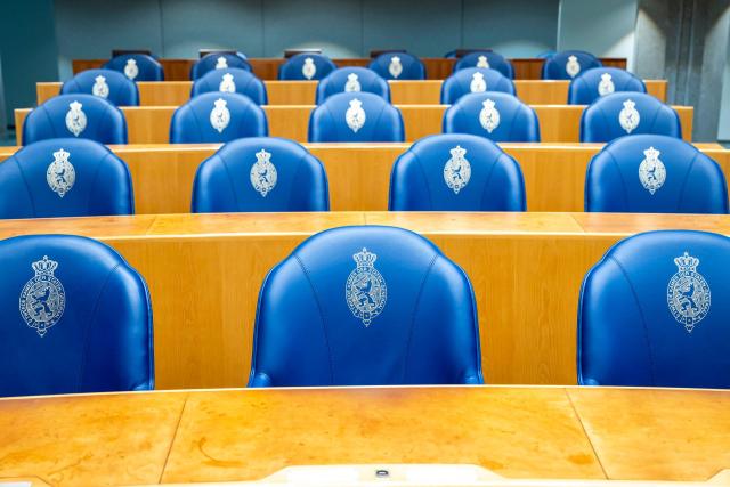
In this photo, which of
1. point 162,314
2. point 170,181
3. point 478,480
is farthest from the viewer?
point 170,181

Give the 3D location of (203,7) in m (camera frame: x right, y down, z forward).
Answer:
(-2.56, -3.74, 12.92)

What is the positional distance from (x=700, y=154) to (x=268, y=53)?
10.8 metres

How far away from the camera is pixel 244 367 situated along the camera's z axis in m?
2.43

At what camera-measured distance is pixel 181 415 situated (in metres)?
1.38

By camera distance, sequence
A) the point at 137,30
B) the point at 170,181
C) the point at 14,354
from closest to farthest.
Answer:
the point at 14,354 < the point at 170,181 < the point at 137,30

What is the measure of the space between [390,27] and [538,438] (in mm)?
12440

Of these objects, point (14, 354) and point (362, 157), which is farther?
point (362, 157)

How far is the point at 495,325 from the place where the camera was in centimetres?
241

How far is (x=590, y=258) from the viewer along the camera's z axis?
2412mm

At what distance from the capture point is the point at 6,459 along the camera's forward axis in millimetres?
1240

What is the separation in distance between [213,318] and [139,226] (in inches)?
15.4

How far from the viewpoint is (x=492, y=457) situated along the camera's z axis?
4.08 ft

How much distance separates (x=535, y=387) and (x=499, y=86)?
4.98 meters

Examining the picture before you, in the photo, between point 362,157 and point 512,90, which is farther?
point 512,90

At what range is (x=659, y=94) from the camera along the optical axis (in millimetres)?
7168

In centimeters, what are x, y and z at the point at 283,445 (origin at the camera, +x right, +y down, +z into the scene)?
(-13, 32, 128)

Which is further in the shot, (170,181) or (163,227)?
(170,181)

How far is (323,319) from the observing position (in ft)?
6.05

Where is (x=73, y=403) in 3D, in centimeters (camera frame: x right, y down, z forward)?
(-51, 28, 142)

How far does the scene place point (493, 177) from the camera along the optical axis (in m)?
3.08

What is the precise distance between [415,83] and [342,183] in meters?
3.21

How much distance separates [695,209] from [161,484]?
2440mm
